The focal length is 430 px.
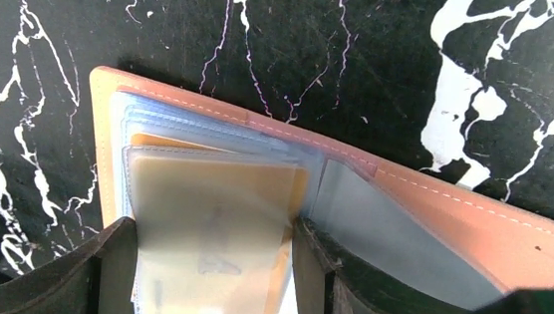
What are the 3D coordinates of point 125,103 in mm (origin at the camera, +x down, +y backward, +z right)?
(-19, -151, -55)

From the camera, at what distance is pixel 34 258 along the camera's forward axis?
244mm

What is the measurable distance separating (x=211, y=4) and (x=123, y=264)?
79 millimetres

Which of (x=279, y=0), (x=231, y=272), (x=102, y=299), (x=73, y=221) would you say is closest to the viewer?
(x=102, y=299)

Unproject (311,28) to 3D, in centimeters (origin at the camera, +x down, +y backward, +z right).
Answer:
(-3.5, -12.0, 0.9)

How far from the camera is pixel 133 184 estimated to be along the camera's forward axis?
128 mm

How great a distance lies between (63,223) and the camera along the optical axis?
213 mm

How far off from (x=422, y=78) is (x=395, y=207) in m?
0.036

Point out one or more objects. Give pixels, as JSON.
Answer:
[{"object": "orange card", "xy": [157, 144]}, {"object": "clear pocket", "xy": [212, 232]}]

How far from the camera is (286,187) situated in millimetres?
135

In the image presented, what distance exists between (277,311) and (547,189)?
10.0cm

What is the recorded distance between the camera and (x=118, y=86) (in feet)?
0.498

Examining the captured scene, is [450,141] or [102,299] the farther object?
[450,141]

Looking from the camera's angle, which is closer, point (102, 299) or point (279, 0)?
point (102, 299)

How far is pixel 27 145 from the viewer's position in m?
0.192

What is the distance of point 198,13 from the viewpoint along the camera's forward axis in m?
0.130

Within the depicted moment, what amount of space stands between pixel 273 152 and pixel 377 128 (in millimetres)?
31

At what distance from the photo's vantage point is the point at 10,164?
20.5 centimetres
